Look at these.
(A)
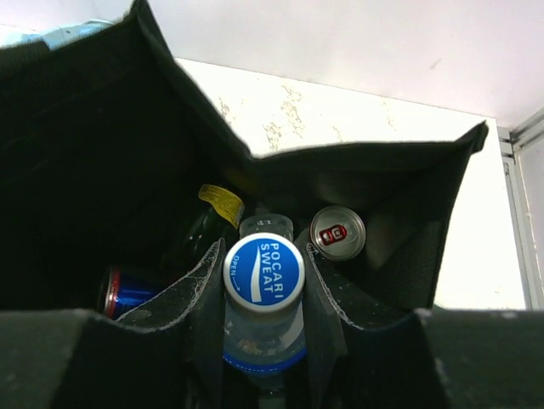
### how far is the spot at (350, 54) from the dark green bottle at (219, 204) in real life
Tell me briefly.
About 29.9 centimetres, straight-line.

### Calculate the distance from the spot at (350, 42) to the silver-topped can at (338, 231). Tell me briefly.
approx 30.3 centimetres

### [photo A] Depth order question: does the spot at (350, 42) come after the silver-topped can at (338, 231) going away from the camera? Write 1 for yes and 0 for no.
1

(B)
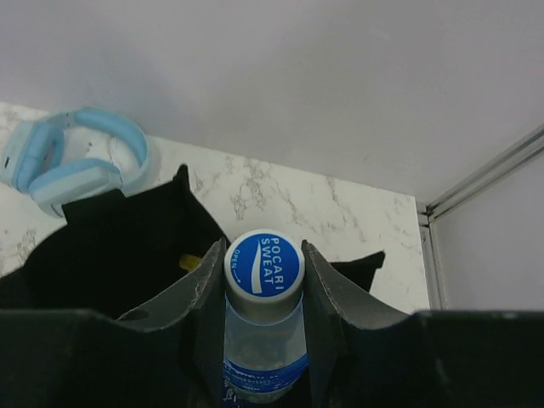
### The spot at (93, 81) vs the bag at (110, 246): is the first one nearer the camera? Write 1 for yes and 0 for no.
0

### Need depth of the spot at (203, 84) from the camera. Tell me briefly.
Close to 50.7 centimetres.

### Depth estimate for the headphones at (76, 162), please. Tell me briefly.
46.1 centimetres, roughly.

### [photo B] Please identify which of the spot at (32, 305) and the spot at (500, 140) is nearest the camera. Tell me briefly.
The spot at (32, 305), it seems.

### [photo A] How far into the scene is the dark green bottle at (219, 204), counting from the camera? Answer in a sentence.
It's 37.2 centimetres away.

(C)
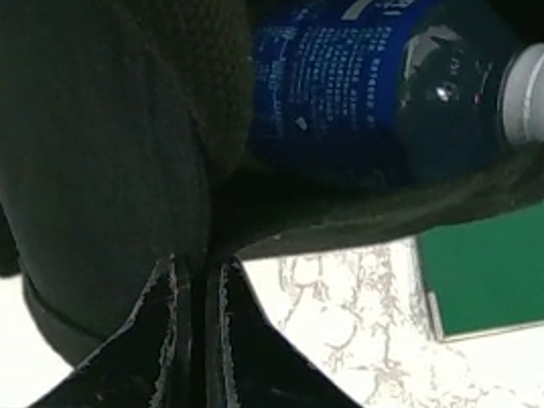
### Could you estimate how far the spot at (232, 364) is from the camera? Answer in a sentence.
It's 9.3 centimetres away.

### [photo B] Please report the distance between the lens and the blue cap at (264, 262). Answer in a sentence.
The blue cap at (264, 262) sits about 11.7 centimetres away.

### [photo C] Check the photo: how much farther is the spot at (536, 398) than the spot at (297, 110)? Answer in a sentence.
My estimate is 24.7 centimetres.

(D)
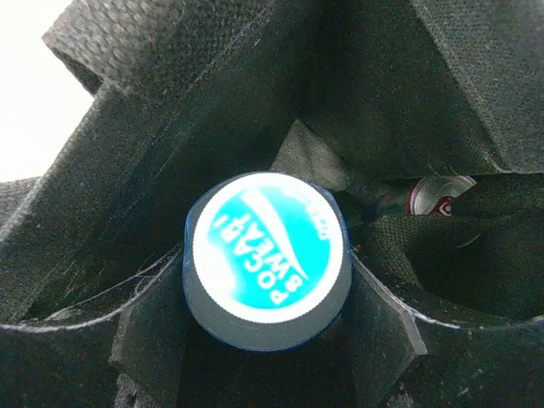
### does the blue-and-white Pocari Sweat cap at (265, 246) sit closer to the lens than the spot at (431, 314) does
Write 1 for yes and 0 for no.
0

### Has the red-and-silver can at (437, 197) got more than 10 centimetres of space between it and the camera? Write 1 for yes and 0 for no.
1

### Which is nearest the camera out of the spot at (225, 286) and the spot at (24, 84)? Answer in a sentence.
The nearer one is the spot at (225, 286).

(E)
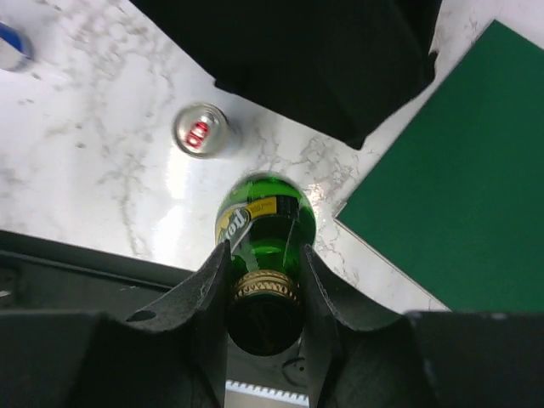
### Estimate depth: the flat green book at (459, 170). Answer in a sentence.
It's roughly 41.2 centimetres from the lens.

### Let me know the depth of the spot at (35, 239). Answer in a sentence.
The camera is 46.6 centimetres from the spot at (35, 239).

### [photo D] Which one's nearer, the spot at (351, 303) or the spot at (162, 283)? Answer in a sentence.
That would be the spot at (162, 283).

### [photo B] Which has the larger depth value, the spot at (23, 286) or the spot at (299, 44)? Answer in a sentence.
The spot at (299, 44) is the more distant one.

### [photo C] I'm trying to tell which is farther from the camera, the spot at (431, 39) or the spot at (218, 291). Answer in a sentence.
That's the spot at (431, 39).

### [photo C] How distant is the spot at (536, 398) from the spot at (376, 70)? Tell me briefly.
Looks like 33.1 centimetres.

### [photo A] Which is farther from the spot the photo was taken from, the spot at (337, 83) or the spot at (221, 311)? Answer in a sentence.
The spot at (337, 83) is the more distant one.

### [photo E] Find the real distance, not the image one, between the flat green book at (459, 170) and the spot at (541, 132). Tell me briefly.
About 9.9 centimetres, straight-line.

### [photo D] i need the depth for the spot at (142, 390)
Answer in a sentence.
The depth is 8.4 centimetres.

